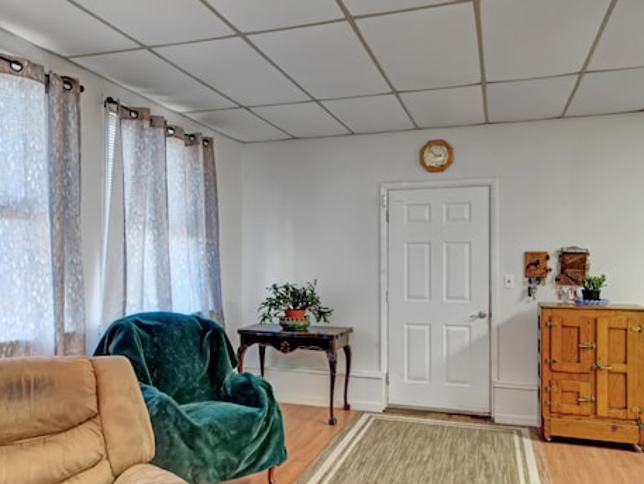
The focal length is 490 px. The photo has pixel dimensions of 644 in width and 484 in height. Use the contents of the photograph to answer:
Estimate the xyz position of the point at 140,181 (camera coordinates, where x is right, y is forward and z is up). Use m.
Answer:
(-1.22, 3.27, 0.40)

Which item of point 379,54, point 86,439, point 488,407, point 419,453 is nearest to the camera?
point 86,439

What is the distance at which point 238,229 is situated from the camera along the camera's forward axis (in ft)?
15.8

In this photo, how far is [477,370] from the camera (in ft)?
13.7

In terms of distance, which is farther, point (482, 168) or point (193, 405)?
point (482, 168)

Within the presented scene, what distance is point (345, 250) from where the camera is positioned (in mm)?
4586

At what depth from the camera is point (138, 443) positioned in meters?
1.98

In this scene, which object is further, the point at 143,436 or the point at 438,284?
the point at 438,284

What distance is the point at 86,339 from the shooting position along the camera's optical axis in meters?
2.88

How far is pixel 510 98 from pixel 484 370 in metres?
2.23

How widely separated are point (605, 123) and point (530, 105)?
76 centimetres

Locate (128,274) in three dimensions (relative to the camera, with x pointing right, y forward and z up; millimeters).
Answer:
(-1267, 3183, -215)

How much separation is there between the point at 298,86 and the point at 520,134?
79.6 inches

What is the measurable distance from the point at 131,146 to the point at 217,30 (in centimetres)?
117

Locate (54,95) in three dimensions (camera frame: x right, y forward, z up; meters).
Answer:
(-1.45, 2.66, 0.79)

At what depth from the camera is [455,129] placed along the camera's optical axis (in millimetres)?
4291

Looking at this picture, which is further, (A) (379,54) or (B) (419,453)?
(B) (419,453)

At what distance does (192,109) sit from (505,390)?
3.41 meters

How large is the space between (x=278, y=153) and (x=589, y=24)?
9.76 feet

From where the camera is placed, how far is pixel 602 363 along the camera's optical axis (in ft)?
11.4

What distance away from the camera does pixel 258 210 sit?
484 centimetres

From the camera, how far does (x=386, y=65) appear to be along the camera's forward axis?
2.91 metres

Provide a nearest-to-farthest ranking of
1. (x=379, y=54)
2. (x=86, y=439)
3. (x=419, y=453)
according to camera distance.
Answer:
(x=86, y=439) < (x=379, y=54) < (x=419, y=453)
